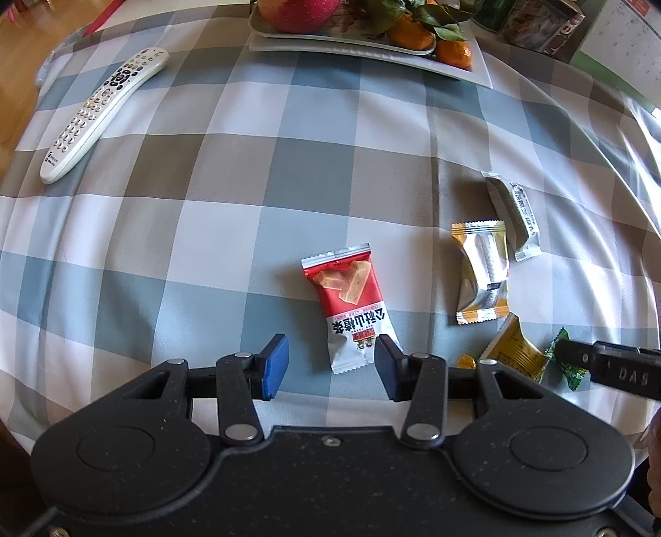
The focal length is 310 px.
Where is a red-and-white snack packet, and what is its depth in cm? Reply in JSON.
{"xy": [343, 276], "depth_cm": 19.9}
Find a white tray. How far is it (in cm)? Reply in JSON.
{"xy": [258, 43], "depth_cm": 23.0}
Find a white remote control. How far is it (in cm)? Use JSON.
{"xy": [99, 109], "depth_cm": 20.0}
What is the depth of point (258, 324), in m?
0.199
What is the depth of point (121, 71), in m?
0.215
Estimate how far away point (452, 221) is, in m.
0.223
